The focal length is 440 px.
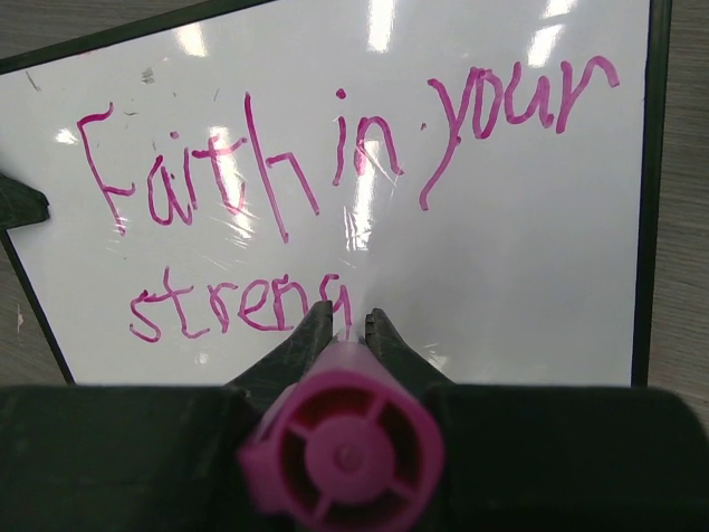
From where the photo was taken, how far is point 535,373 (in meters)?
0.180

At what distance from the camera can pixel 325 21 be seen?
15.0cm

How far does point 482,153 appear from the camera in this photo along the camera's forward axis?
0.153 meters

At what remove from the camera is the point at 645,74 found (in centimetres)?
13.3

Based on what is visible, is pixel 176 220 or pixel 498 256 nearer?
pixel 498 256

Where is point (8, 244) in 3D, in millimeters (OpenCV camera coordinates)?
(-181, -11, 228)

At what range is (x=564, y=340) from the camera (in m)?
0.171

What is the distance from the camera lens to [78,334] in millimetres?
239

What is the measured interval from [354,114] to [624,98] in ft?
0.291

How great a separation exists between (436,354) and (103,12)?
451 mm

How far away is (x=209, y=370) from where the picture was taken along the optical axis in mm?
225

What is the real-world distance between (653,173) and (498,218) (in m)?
0.051

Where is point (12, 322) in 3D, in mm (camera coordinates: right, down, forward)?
(-272, 45, 346)

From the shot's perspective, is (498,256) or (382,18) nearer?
(382,18)

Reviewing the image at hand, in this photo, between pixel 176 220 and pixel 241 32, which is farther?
pixel 176 220

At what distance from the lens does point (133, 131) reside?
185 mm

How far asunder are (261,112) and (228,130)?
0.054 ft

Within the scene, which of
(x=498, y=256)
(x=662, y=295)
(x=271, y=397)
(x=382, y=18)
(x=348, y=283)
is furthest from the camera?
(x=662, y=295)

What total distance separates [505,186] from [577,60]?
44 mm

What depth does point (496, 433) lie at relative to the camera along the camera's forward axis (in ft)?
0.106

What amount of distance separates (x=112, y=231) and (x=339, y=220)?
11.4 cm

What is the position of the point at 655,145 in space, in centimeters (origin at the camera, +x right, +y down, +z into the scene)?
(9.7, -3.9, 13.9)

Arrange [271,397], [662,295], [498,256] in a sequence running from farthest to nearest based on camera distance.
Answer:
1. [662,295]
2. [498,256]
3. [271,397]
